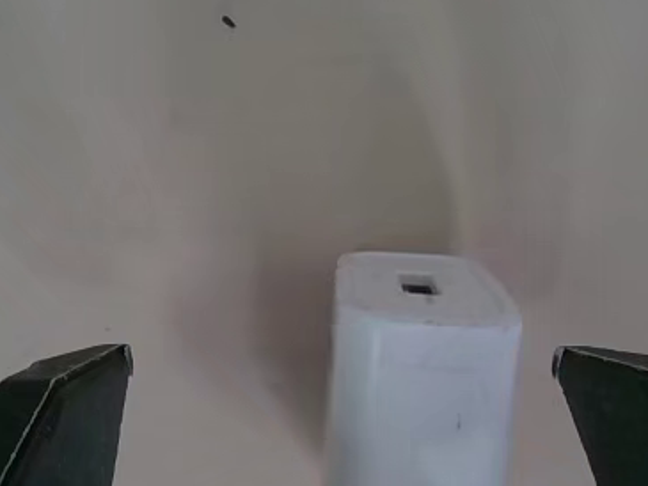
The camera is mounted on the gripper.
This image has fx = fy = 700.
Input: How much farther away does the spot at pixel column 251, row 41 sit than the white charger at pixel column 418, row 449? A rough figure will do.
Output: By about 2 cm.
Input: What's the camera's distance to the spot at pixel column 9, row 20? A rough figure will do.
Output: I'd say 11 cm.
Input: How far back is the spot at pixel column 295, row 408 relative to the spot at pixel column 604, row 376, as seen by the camera? A rough figure will do.
Output: Estimated 3 cm.
